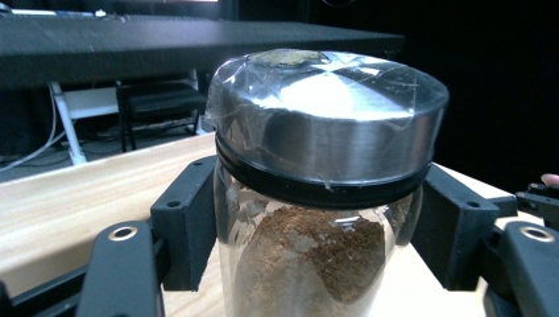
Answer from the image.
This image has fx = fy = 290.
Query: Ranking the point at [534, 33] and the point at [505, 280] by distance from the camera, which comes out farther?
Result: the point at [534, 33]
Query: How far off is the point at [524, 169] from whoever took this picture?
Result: 29.5 inches
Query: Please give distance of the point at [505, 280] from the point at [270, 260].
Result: 2.1 inches
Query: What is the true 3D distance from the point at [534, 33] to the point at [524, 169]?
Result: 13.3 inches
